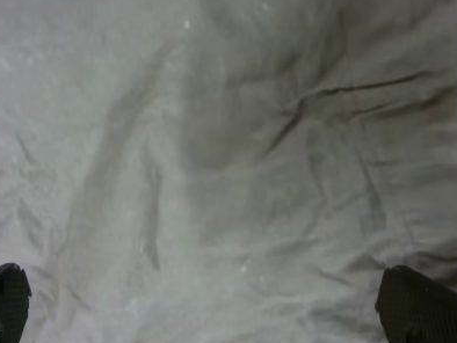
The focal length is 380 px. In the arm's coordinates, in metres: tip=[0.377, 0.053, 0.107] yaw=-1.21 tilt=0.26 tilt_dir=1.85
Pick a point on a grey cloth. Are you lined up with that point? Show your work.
Grey cloth: at (218, 126)
Going straight down, the gripper lands at: (262, 129)
Gap right in the picture ~ -0.023 m
Gap up in the picture ~ -0.001 m
Picture right, in the arm's axes = (cos(yaw), sin(yaw)) = (cos(-1.21), sin(-1.21)) = (0.353, -0.936)
Picture up, in the arm's axes = (-sin(yaw), cos(yaw)) = (0.936, 0.353)
Move = gap right * picture right + gap up * picture up = -0.023 * (0.353, -0.936) + (-0.001) * (0.936, 0.353) = (-0.009, 0.021) m
Target = tip + move = (0.377, 0.053) + (-0.009, 0.021) = (0.368, 0.074) m
Distance to move = sqrt((-0.009)**2 + 0.021**2) = 0.023 m
Lined up (within 0.02 m)? 0.023 >= 0.02, so no
